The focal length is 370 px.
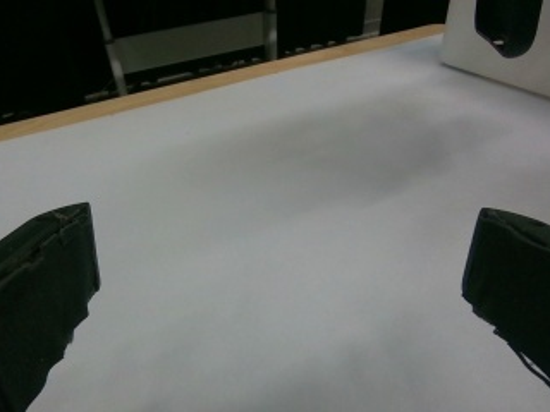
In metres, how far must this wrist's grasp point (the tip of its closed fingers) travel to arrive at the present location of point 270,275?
0.099

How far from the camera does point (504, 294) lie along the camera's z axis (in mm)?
84

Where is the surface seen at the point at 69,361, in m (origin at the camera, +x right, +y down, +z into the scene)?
(-0.096, 0.073, 0.167)

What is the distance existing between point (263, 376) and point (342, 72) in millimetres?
379

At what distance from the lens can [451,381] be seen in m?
0.162

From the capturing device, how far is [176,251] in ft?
0.731

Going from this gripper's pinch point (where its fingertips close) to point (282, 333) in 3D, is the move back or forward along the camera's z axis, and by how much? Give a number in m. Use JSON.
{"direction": "forward", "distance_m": 0.066}

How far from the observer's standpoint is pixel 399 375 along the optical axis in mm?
165

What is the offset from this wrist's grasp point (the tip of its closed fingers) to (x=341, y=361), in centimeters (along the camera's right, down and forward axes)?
(2.9, 6.2, 5.5)

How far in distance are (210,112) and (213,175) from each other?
118 millimetres

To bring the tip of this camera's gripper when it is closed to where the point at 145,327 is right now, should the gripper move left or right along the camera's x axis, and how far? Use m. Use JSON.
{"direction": "left", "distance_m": 0.066}

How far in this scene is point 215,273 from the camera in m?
0.209

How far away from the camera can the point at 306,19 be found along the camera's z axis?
231.5cm

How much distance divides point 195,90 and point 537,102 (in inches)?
14.58

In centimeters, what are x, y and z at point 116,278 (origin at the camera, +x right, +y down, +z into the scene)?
(-9.1, 4.2, 20.6)

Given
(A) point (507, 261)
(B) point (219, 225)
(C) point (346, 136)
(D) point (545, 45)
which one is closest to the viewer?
(A) point (507, 261)

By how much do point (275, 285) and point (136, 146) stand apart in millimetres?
197

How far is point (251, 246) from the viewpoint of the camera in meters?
0.226

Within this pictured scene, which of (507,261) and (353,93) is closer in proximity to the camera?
(507,261)

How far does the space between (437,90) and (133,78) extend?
1.524 m

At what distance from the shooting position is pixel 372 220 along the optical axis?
0.243m

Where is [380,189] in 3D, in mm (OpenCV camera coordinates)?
(73, -11, 268)

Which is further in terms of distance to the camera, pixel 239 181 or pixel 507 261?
pixel 239 181

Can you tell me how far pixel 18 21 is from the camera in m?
1.348

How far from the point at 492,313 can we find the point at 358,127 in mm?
271

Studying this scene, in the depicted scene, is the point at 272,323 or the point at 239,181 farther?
the point at 239,181

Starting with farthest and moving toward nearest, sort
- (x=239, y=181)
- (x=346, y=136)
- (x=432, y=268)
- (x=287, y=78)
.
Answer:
(x=287, y=78)
(x=346, y=136)
(x=239, y=181)
(x=432, y=268)
